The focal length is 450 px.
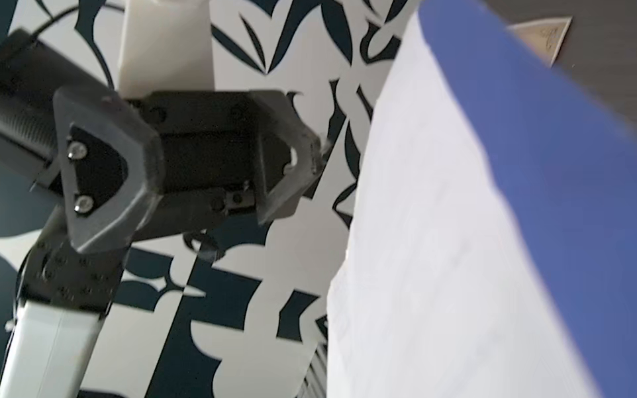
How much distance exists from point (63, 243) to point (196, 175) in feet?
0.421

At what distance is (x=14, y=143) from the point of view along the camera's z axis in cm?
28.1

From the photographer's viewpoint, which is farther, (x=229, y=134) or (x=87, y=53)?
(x=87, y=53)

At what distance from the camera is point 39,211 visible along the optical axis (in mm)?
713

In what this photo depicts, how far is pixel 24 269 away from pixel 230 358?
0.603 metres

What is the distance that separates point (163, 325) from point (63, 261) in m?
0.548

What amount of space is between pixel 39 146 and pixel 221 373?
68.5cm

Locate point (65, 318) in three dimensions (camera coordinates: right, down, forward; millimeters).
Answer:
(-178, 79, 345)

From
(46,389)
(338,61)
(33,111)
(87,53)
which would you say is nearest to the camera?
(33,111)

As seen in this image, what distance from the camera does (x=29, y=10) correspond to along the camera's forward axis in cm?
65.7

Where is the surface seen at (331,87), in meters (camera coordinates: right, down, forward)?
(0.028, -0.190, 0.805)

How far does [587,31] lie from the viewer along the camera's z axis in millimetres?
522

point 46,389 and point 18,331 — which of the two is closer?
point 18,331

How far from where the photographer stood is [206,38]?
22.7 centimetres

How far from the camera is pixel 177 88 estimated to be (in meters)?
0.233

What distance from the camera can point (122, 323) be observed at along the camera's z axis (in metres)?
0.802

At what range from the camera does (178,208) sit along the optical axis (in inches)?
8.96

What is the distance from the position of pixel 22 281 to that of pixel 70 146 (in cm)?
18.0

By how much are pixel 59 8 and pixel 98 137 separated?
61.3 centimetres

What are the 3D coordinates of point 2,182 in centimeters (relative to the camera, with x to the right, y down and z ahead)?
(-44.2, -2.4, 69.1)

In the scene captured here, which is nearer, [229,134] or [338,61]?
[229,134]

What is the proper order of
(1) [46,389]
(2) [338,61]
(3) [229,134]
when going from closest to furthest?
(3) [229,134] < (1) [46,389] < (2) [338,61]

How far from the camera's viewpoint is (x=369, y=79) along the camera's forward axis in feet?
2.699
